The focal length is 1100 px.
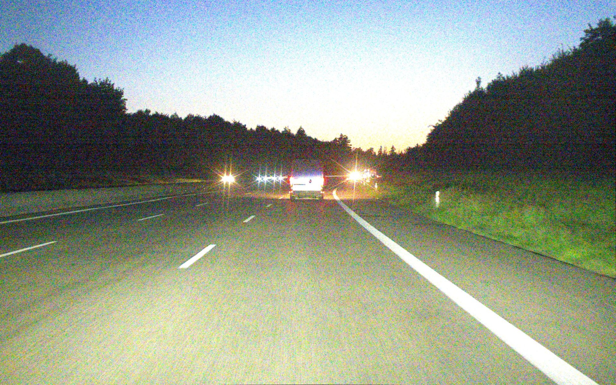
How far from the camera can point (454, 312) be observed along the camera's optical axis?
12.4 meters

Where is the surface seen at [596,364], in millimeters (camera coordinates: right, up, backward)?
(2395, -1437, -9049)

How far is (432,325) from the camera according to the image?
11392mm

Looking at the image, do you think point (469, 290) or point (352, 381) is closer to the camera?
point (352, 381)

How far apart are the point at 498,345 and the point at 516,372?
4.63ft

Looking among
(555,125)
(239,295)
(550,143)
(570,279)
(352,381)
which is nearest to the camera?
(352,381)

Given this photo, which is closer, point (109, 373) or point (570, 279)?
point (109, 373)

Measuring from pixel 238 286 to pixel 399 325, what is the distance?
158 inches

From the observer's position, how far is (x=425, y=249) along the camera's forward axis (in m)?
22.9

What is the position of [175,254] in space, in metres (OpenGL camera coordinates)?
(-2.40, -1.20, -20.20)

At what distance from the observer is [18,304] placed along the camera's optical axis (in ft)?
41.0

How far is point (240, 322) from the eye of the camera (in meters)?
11.2

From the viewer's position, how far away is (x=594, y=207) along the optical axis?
3208 centimetres

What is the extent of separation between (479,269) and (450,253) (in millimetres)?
3521

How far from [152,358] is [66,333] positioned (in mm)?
1568

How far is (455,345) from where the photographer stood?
9.95 m

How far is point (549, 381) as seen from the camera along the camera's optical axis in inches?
322

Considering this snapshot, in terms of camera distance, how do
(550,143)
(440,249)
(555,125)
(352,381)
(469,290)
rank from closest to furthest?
(352,381), (469,290), (440,249), (550,143), (555,125)

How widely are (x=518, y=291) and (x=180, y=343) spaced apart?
20.9ft

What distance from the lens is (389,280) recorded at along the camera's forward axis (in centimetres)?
1605

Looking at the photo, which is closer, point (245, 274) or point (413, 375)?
point (413, 375)

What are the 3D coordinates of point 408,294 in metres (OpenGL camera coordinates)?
(1.32, -1.35, -14.13)

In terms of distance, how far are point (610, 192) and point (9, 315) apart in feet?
81.9
